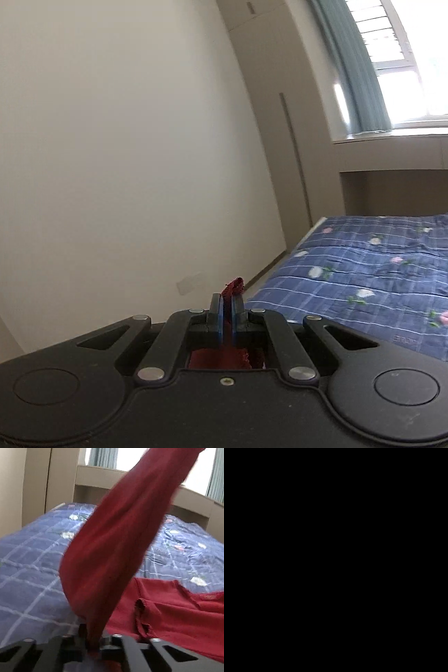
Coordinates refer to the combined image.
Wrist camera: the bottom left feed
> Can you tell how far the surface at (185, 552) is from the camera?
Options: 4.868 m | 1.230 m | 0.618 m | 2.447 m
0.618 m
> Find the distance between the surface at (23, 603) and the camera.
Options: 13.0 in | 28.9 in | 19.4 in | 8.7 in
8.7 in
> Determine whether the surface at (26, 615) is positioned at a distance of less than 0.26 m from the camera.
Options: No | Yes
Yes
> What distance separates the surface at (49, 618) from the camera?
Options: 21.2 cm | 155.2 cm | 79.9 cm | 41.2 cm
21.2 cm
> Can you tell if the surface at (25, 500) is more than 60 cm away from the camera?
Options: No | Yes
Yes
